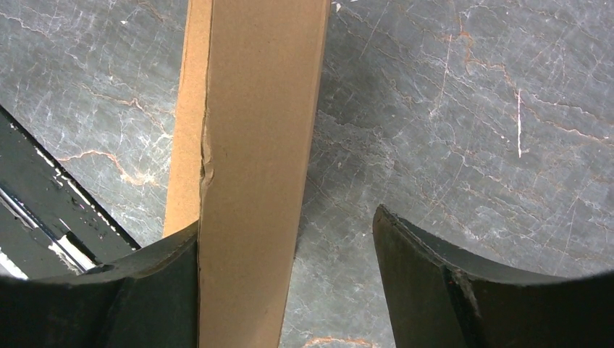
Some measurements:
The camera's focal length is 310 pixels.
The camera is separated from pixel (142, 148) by 335 mm.
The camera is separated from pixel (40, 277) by 351 mm.
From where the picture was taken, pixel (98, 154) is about 338 mm away.
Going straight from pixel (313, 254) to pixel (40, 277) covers 310 mm.
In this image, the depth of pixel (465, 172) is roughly 325 mm.
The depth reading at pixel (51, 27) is 325 mm.
